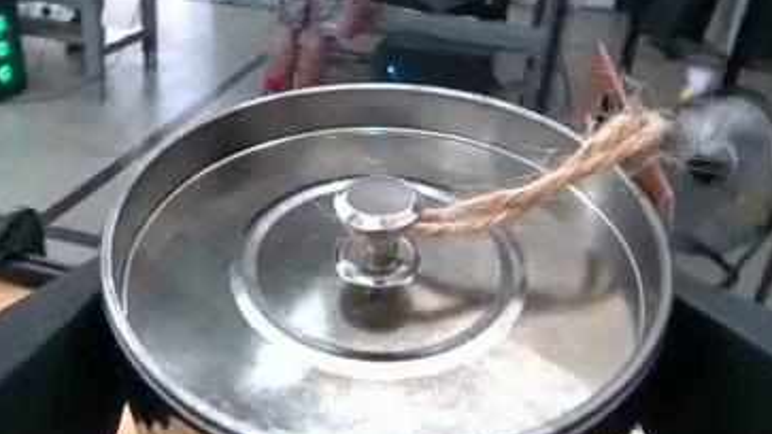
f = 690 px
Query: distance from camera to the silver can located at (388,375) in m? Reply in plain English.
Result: Around 0.084 meters.
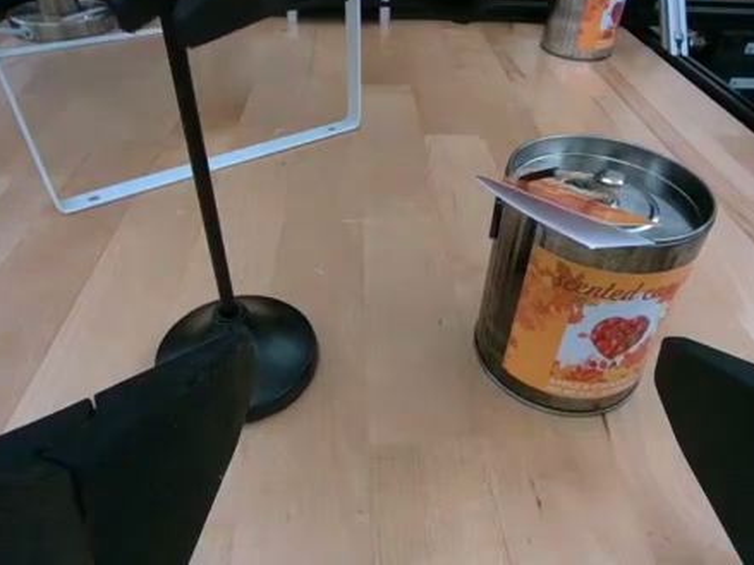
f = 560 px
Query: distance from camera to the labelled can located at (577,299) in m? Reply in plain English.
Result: Around 0.193 meters.
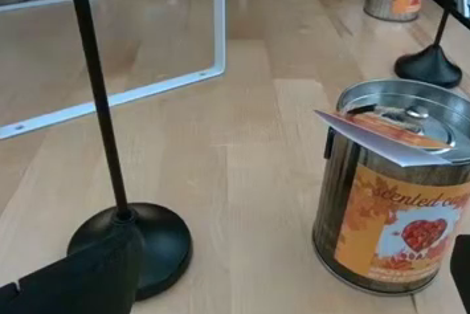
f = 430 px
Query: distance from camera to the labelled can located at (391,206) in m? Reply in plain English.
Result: Around 0.193 meters.
